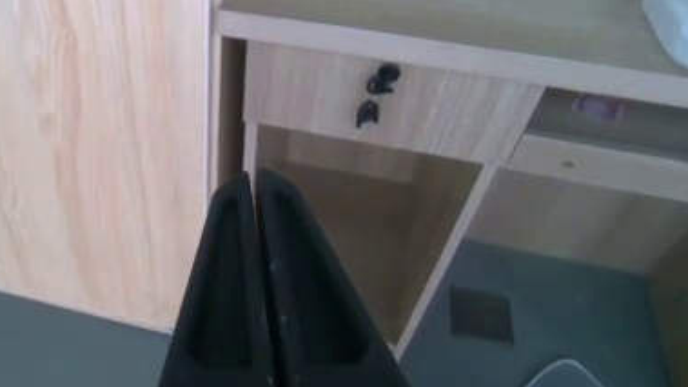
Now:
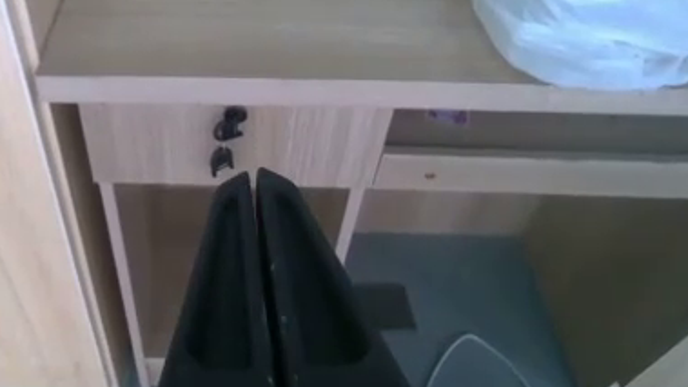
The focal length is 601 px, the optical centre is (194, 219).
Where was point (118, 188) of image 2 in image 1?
[262, 129]
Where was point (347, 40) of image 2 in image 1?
[509, 17]
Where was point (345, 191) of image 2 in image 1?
[478, 167]
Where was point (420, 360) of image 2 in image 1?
[510, 376]
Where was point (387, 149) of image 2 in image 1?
[529, 130]
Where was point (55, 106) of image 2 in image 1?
[226, 40]
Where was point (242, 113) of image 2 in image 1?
[395, 72]
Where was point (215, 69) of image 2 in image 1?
[378, 26]
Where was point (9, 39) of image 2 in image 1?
out of view
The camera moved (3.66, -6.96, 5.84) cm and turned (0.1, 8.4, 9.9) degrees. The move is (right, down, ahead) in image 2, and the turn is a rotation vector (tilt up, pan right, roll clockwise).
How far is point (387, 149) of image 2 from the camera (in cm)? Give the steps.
In image 1: (529, 130)
Lens distortion: small
Without the rotation = (529, 130) rotated by (-0.1, -8.4, -9.9) degrees = (403, 91)
Shift in y = 91 - 149 = -58 px
Pixels from centre = 91 - 219 = -128 px
Depth = (focal length * move down - pixels from centre * move ahead) / shift = (601 * (-6.96) - (-128) * 5.84) / (-58) = (-4182.96 - (-747.52)) / (-58) = -3435.44 / (-58) = 59.2 cm
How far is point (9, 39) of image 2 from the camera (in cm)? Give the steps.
In image 1: out of view, so can't triangulate
Depth by eye: about 45.6 cm
